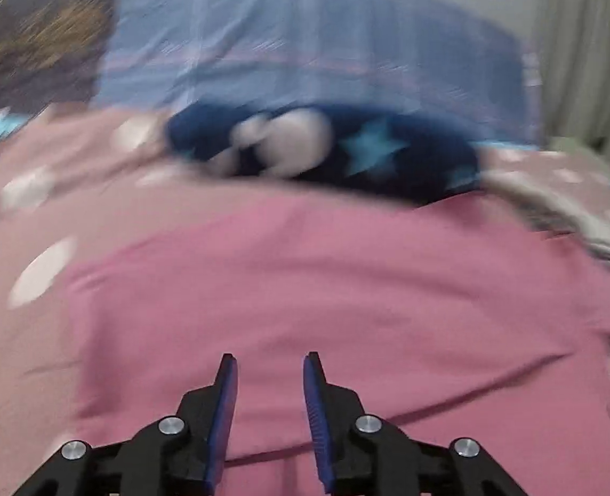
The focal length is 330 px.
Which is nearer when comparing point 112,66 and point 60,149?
point 60,149

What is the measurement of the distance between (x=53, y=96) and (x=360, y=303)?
90.7cm

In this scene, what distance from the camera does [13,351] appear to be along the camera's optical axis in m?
0.145

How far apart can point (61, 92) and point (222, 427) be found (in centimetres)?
93.4

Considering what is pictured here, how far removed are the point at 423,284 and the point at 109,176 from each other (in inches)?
15.00

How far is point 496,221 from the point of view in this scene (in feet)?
1.158

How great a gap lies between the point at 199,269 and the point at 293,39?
0.782m

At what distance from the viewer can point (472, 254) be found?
0.909 feet

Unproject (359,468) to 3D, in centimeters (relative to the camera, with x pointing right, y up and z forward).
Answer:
(1.3, -4.8, 6.0)

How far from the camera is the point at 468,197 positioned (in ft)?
1.012

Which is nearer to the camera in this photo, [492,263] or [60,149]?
[492,263]

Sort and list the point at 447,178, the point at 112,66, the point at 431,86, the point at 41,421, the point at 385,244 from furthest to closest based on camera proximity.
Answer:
the point at 431,86 → the point at 112,66 → the point at 447,178 → the point at 385,244 → the point at 41,421

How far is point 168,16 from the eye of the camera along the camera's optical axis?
67.5 cm

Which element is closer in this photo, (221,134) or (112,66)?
(221,134)

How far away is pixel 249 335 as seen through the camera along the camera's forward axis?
18.0 centimetres

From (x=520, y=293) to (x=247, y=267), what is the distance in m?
0.237

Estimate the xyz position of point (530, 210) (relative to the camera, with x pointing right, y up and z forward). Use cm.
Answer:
(30.9, 5.8, 37.1)

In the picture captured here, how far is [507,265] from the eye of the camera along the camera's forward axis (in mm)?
279

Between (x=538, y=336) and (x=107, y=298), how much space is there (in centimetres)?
32.0

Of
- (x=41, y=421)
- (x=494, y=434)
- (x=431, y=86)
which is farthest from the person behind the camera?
(x=431, y=86)

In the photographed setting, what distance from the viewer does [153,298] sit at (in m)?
0.186

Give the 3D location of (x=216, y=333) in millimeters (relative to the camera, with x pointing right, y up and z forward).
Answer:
(-49, -48, 177)

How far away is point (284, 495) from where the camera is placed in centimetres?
11.5
